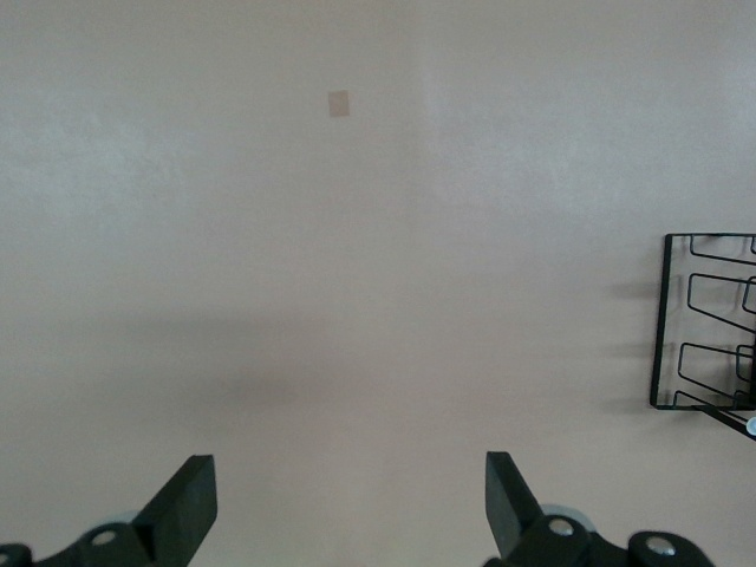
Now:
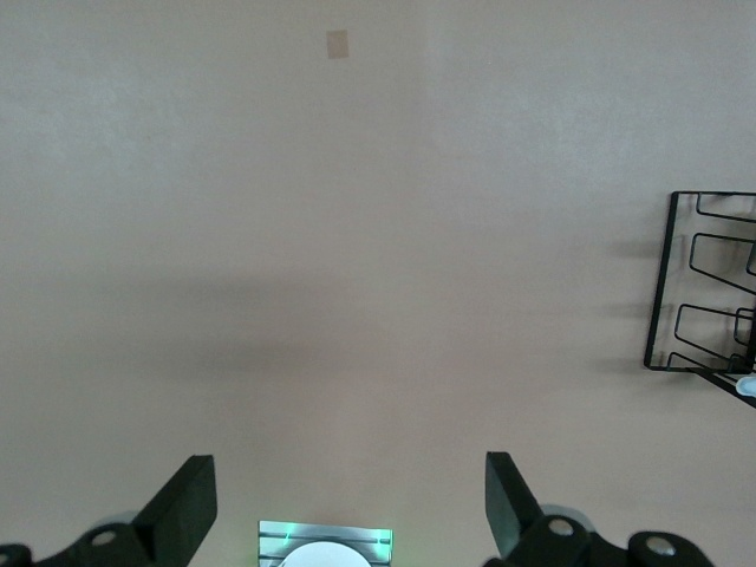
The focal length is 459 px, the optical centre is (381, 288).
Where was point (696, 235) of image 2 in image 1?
[692, 275]
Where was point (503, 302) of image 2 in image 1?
[508, 347]
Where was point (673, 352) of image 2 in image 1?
[678, 391]
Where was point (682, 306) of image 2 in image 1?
[683, 345]
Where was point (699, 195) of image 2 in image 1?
[692, 237]
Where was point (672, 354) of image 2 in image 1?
[677, 393]
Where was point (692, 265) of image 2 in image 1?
[690, 304]
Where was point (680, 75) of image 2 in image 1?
[665, 125]
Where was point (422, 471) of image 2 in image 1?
[433, 522]
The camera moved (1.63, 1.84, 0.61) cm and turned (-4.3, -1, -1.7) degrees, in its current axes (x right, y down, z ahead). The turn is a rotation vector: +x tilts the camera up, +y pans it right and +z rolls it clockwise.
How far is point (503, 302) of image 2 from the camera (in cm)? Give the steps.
Match in image 1: (508, 347)
Lens distortion: small
With the camera's turn undone = (508, 347) rotated by (4.3, 1, 1.7) degrees = (514, 316)
Parallax in y = 316 − 302 = 14 px
Pixels from centre = 316 − 288 = 28 px
Depth = (focal length × move down − pixels from centre × move ahead) ÷ parallax = (459 × 1.84 − 28 × 0.61) ÷ 14 = (844.56 − 17.08) ÷ 14 = 827.48 ÷ 14 = 59.1 cm
